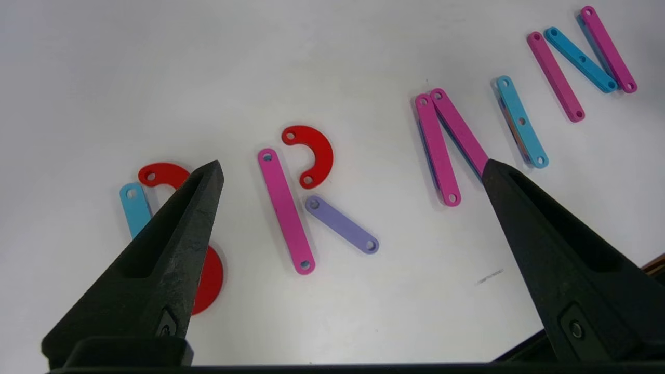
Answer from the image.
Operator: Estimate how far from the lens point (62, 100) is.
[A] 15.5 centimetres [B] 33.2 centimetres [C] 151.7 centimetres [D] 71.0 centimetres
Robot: B
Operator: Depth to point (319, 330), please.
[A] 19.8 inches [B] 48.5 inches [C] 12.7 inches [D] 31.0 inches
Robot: C
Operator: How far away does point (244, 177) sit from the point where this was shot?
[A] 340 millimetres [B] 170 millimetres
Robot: A
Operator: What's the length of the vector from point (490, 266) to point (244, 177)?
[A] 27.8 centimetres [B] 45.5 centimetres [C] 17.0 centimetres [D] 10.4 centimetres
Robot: A
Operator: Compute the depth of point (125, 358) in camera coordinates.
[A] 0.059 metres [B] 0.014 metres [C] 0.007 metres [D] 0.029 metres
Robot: A
